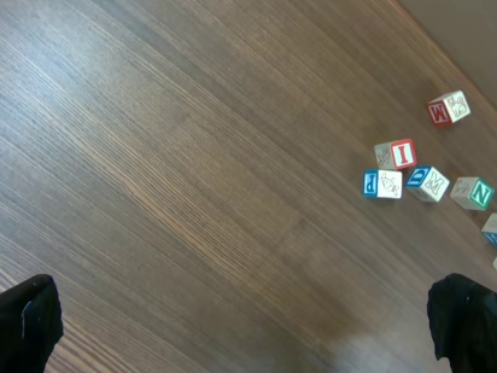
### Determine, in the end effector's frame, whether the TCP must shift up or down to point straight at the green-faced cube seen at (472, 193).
To aim directly at the green-faced cube seen at (472, 193), the end effector must shift, in its own frame, down.

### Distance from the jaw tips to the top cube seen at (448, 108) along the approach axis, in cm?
Along the tool axis, the top cube seen at (448, 108) sits beyond the tool tip by 36.8 centimetres.

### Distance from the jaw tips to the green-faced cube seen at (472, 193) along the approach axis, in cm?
Along the tool axis, the green-faced cube seen at (472, 193) sits beyond the tool tip by 32.4 centimetres.

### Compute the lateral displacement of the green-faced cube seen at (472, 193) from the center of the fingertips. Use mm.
I need to move sideways to line up with the green-faced cube seen at (472, 193), and the move is 259 millimetres right.

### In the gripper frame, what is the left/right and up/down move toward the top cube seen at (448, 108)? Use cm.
Aligning the claw with the top cube seen at (448, 108) in the end effector's frame takes 23.0 centimetres right and 7.8 centimetres down.

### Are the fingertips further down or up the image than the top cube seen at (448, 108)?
The fingertips are further down in the image.

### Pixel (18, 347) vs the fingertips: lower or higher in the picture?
In the picture, pixel (18, 347) appears lower than the fingertips.

